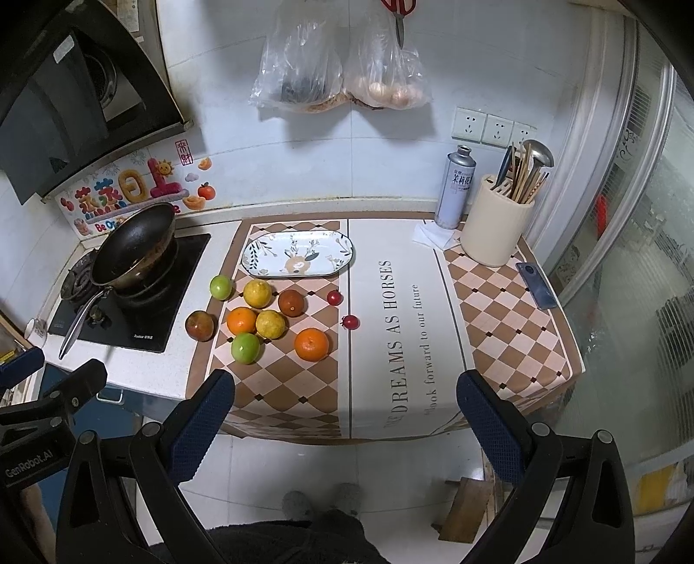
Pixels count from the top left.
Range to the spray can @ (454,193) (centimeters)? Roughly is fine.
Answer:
63
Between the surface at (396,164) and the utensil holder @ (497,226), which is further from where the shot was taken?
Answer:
surface at (396,164)
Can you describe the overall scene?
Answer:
This is a small kitchen seen from above, with a counter covered by a brown and white checkered cloth. Assorted fruit, a patterned tray, a tall canister and a container of utensils sit on it. A stove is on the left, plastic bags hang on the tiled wall, and black gripper parts frame the lower edge.
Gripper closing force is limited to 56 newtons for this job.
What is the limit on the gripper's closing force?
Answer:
The gripper's closing force is limited to 56 newtons.
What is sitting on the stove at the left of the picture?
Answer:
A dark frying pan with a long metal handle is on the stove.
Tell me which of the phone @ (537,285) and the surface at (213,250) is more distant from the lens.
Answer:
surface at (213,250)
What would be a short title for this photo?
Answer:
Kitchen counter with scattered fruit
